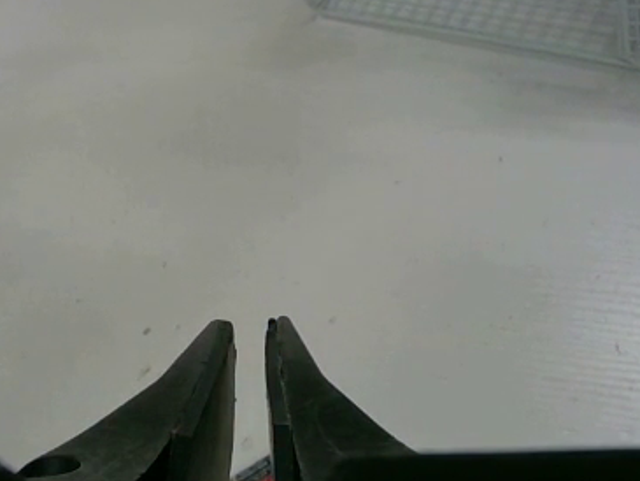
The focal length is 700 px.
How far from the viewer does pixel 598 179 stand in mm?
366

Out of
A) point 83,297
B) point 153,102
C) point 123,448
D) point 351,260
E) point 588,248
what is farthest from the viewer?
point 153,102

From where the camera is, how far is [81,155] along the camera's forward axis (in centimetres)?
54.5

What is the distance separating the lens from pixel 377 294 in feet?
1.267

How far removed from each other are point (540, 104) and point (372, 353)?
0.170m

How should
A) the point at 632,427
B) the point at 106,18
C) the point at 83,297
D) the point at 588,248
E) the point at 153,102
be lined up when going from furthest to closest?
the point at 106,18 → the point at 153,102 → the point at 83,297 → the point at 588,248 → the point at 632,427

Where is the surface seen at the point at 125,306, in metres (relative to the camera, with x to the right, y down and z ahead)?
(-0.130, 0.044, 0.456)

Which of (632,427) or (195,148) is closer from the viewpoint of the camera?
(632,427)

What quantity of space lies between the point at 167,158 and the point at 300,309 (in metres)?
0.174

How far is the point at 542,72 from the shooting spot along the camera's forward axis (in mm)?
408

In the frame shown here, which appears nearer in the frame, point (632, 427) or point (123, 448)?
point (123, 448)

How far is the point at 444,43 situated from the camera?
1.465ft

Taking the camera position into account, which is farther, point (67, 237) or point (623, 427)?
point (67, 237)

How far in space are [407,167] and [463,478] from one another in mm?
389

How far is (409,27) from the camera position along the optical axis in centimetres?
46.4

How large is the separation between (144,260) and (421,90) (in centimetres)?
21.4

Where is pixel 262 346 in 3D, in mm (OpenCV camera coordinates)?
(-34, 61, 400)

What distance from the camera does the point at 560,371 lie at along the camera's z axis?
0.331 m

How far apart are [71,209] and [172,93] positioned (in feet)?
0.390

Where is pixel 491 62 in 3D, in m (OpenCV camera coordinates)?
(0.103, -0.108, 0.426)

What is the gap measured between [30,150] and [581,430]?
0.476 meters

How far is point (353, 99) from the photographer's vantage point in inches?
17.95

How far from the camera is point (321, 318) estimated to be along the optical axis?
1.291ft
